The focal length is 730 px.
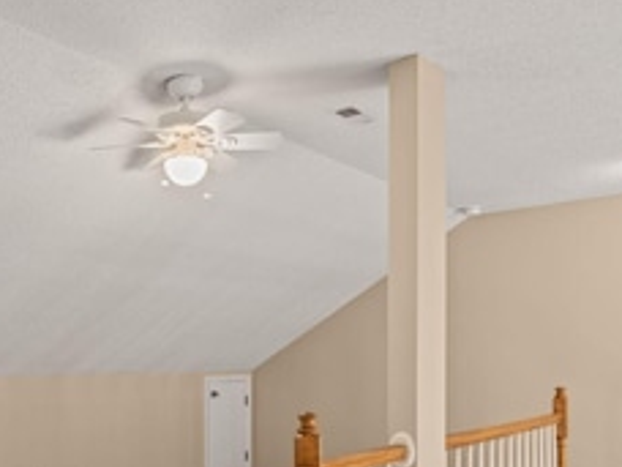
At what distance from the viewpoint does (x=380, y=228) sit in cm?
641

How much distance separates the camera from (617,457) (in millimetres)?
5978

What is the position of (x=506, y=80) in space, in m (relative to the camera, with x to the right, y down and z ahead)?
(0.82, -0.65, 3.82)

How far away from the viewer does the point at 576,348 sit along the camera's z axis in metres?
6.28

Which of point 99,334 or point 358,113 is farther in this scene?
point 99,334

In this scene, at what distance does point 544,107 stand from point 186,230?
87.4 inches

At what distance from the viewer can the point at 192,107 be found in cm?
364

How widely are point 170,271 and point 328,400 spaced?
2914mm

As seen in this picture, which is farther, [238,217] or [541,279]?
[541,279]

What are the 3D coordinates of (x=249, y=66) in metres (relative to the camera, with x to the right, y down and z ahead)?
(-0.30, -0.69, 3.35)

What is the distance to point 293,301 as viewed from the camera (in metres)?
7.10

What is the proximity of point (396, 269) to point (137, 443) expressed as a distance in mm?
4127

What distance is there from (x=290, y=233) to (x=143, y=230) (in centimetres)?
138

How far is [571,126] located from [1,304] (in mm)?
3521

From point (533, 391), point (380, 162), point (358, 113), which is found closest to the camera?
point (358, 113)

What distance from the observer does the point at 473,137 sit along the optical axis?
468 centimetres

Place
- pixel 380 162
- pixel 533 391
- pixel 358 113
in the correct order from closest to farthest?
pixel 358 113 → pixel 380 162 → pixel 533 391

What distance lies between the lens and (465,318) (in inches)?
267

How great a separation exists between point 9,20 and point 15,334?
285cm

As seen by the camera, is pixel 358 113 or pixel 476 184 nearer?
pixel 358 113

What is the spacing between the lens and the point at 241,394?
7.99 meters

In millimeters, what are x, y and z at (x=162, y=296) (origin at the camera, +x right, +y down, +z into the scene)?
(-1198, 504, 5751)

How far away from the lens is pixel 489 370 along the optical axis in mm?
6616
